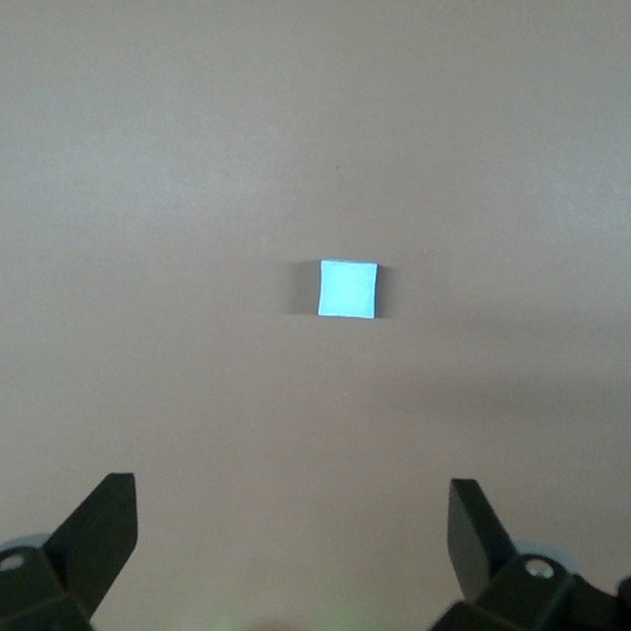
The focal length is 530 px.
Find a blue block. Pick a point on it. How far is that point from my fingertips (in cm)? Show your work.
Where the fingertips would meet: pixel (293, 508), depth ≈ 16.4 cm
Blue block: pixel (347, 287), depth ≈ 57.3 cm
Ahead = object depth − fingertip depth = 57.3 − 16.4 = 40.9 cm
Right of the fingertips ≈ 3.3 cm
Down from the fingertips ≈ -8.4 cm
Total distance = √(ahead² + right² + down²) = √(40.9² + 3.3² + (-8.4)²) = 41.9 cm
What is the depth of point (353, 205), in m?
0.623
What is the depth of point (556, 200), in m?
0.618
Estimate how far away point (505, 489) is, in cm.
65.8
